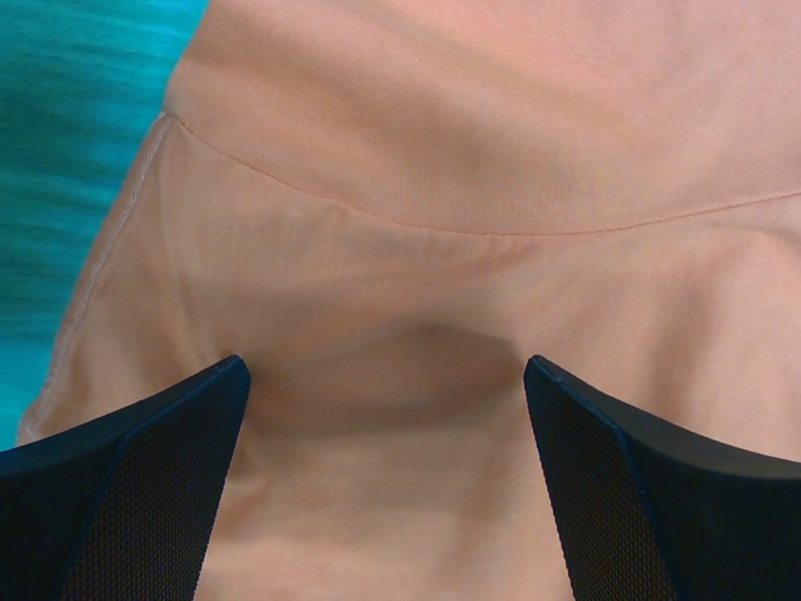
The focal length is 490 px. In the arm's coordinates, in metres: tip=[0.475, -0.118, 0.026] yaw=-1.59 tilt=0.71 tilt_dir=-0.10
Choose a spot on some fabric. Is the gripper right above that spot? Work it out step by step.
Fabric: pixel (384, 200)
Spot straight below the gripper: (382, 365)
Offset right in the picture ≈ 0.001 m
Offset up in the picture ≈ 0.049 m
Picture right, in the arm's axes = (cos(yaw), sin(yaw)) = (cos(-1.59), sin(-1.59)) = (-0.019, -1.000)
Picture up, in the arm's axes = (-sin(yaw), cos(yaw)) = (1.000, -0.019)
Move = offset right × picture right + offset up × picture up = 0.001 × (-0.019, -1.000) + 0.049 × (1.000, -0.019) = (0.049, -0.002) m
New position = tip + move = (0.475, -0.118) + (0.049, -0.002) = (0.524, -0.120) m
Length of the move = √(0.049² + (-0.002)²) = 0.049 m
Lined up (within 0.02 m)? 0.049 ≥ 0.02, so no
